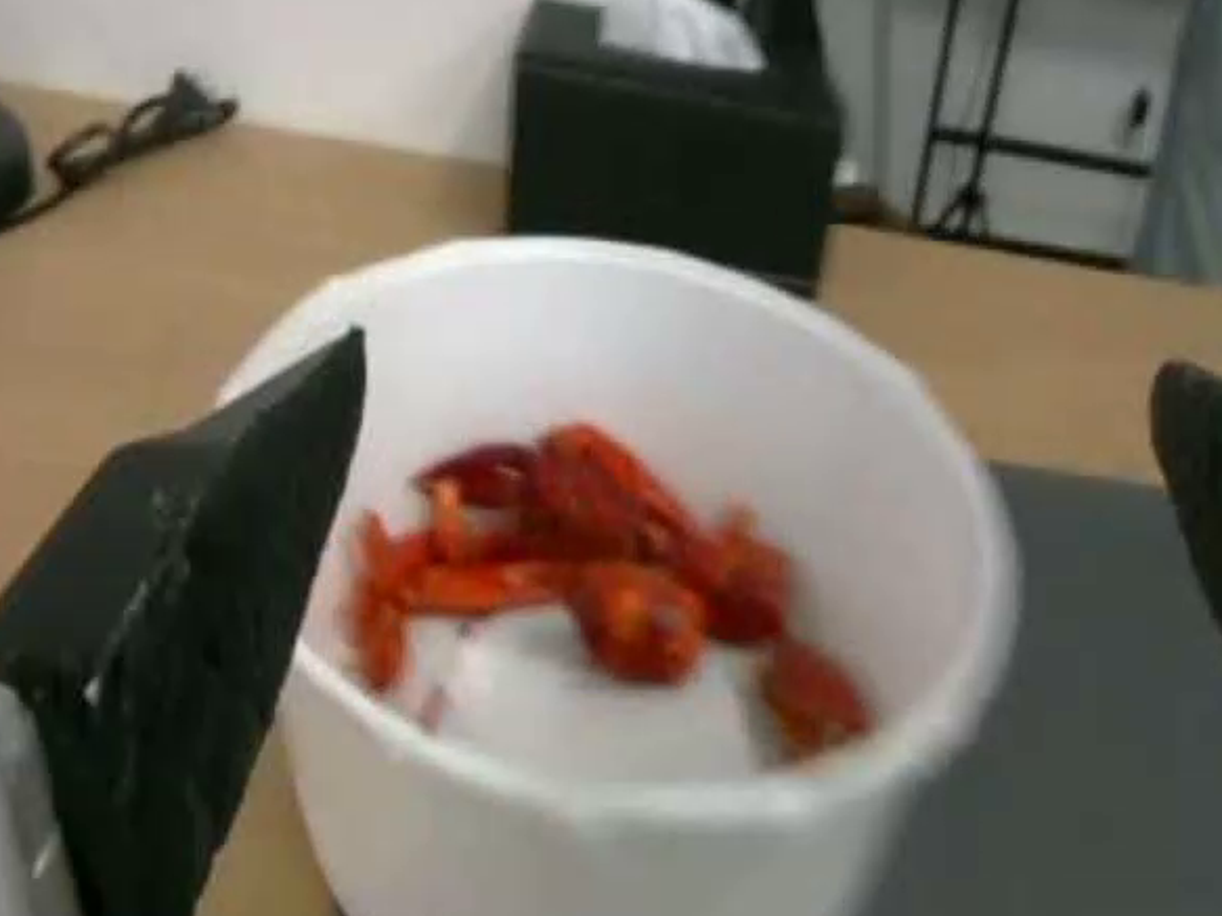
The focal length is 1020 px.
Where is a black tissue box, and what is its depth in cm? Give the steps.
Pixel: (709, 164)
Edges: (514, 111), (832, 179)
Size in pixels = sqrt((832 - 514)**2 + (179 - 111)**2) = 325 px
Physical size ~ 18.9 cm
Depth = focal length * physical size / size in pixels = 1020 * 18.9 / 325 = 59.3 cm
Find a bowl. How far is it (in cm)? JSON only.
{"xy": [575, 912], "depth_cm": 23.6}
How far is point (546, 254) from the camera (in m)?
0.399
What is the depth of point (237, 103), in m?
0.705
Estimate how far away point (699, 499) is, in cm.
40.9
